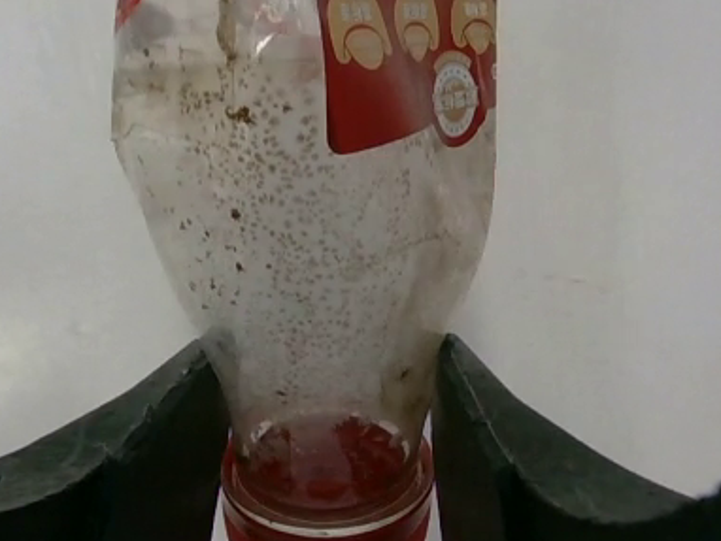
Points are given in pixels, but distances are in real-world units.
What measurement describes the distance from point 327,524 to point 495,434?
3.7cm

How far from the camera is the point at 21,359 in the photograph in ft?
0.808

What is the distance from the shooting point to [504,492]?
0.241ft

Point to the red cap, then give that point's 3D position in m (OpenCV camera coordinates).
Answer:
[325,534], at (-0.005, 0.041, 0.115)

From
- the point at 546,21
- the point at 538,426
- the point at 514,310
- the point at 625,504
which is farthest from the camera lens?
the point at 514,310

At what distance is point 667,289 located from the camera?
254 millimetres

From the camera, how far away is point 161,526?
0.318 feet

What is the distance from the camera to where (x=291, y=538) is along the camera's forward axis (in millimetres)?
113

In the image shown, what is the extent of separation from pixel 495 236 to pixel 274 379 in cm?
15.1

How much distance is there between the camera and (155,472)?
9.4 centimetres

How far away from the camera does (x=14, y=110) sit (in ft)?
0.745

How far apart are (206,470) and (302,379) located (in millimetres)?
29

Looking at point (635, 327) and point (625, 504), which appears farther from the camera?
point (635, 327)

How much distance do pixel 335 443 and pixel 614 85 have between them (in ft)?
0.566

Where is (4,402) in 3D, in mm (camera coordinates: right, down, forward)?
(-120, 45, 250)

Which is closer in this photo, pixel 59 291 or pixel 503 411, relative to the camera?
pixel 503 411

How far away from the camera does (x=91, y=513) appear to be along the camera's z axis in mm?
73

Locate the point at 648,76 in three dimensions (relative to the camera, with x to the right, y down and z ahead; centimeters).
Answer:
(9.3, -6.3, 23.6)
